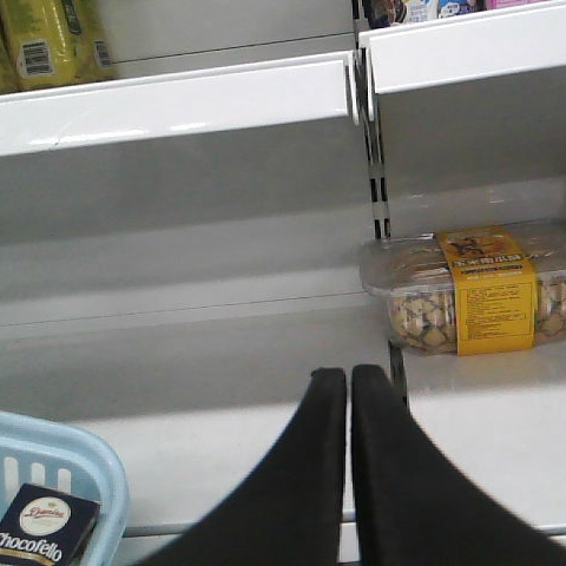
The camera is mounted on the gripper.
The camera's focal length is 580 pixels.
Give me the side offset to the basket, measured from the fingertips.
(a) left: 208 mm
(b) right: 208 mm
a
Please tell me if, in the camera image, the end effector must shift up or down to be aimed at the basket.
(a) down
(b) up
a
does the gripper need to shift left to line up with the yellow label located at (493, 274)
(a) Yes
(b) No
b
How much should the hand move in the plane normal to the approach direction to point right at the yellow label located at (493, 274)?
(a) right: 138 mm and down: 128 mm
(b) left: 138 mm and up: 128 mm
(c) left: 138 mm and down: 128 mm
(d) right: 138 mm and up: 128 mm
a
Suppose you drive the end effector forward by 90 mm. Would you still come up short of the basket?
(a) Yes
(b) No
a
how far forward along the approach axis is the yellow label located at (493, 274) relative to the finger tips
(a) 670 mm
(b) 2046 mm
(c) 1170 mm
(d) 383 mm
d
